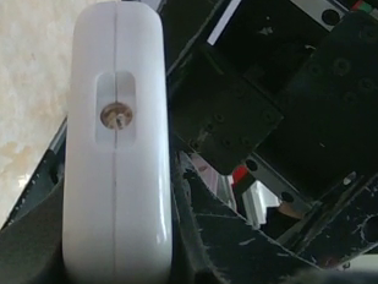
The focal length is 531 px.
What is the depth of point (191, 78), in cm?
20.3
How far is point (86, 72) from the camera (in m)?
0.090
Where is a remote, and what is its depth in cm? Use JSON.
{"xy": [118, 155], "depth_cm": 8.3}
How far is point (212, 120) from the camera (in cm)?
20.6
